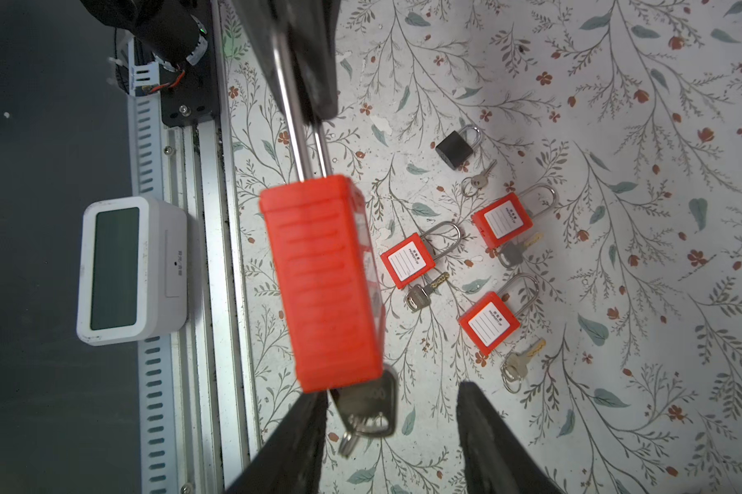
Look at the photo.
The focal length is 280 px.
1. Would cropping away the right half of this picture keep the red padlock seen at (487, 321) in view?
no
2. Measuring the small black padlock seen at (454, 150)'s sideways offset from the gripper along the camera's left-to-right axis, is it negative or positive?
positive
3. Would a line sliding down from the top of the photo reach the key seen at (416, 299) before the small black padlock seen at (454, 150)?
no
